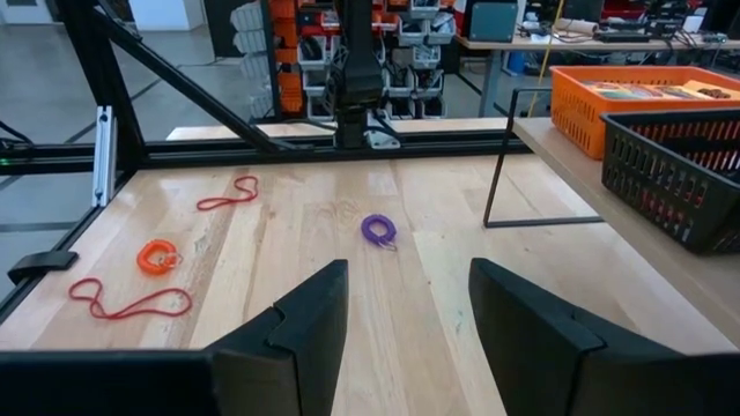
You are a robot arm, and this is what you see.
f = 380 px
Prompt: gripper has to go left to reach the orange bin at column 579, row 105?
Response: No

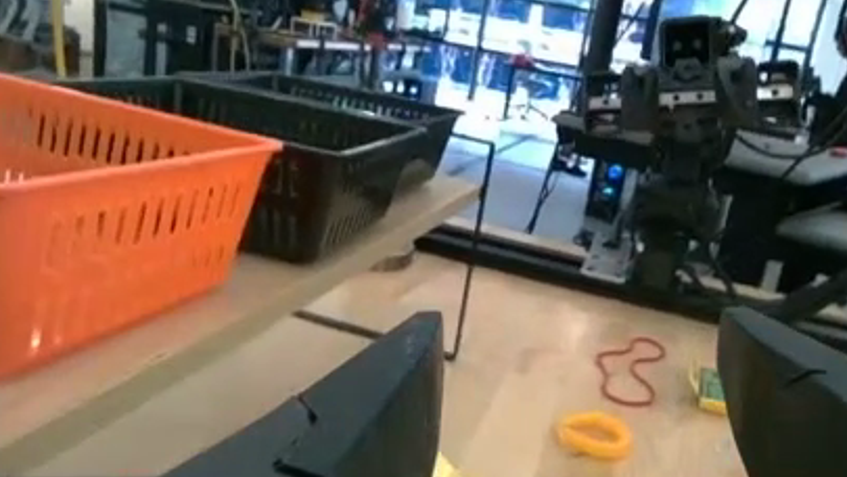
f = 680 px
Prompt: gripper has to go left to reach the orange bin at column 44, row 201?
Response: Yes

